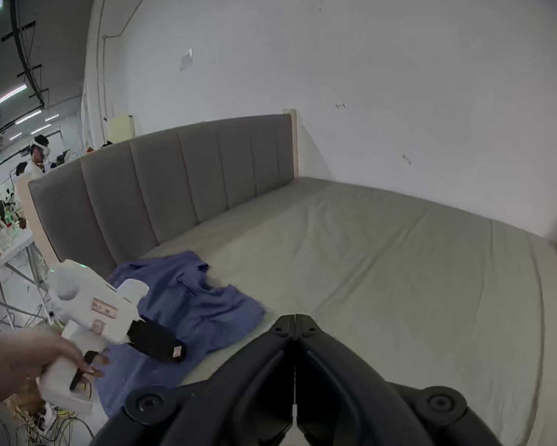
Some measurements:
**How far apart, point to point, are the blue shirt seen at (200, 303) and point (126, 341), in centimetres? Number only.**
20

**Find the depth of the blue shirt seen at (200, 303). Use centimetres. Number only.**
40

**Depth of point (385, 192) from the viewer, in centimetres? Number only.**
88

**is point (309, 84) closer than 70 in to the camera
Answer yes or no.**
yes

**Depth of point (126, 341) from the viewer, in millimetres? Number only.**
209

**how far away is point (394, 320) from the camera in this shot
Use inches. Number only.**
13

